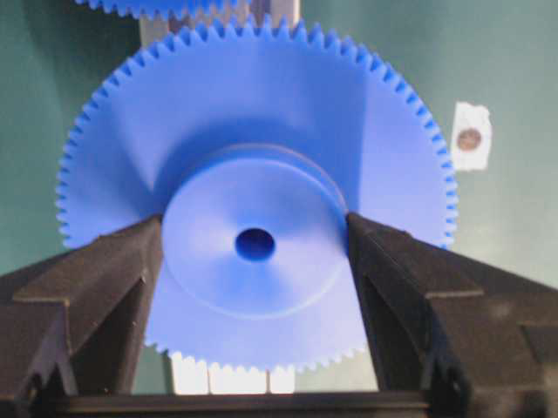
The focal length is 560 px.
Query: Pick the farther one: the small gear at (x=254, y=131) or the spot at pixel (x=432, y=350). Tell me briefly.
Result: Probably the small gear at (x=254, y=131).
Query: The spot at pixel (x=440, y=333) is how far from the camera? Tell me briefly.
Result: Maybe 3.6 inches.
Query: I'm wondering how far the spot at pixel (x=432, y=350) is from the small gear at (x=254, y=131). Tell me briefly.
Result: ~3.5 inches
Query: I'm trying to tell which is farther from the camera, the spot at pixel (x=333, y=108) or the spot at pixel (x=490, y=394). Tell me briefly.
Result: The spot at pixel (x=333, y=108) is more distant.
